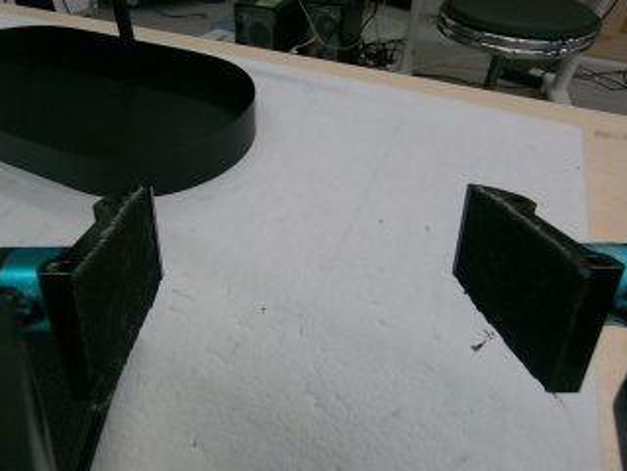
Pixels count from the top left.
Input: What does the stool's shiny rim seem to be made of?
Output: The rim seems to be made of polished metal.
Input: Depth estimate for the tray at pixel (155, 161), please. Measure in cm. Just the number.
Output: 24.0
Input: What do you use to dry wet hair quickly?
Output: A hair dryer
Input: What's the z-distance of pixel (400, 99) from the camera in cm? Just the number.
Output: 36.3
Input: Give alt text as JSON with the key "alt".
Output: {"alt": "Open black gripper fingers above a white work surface beside a black oval tray"}
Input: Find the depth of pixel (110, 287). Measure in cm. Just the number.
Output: 7.8
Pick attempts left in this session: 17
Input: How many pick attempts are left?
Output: 17 pick attempts
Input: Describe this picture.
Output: Two black gripper fingers are open over a white surface on a table, with a black rounded tray at the upper left and a stool and cables in the background.
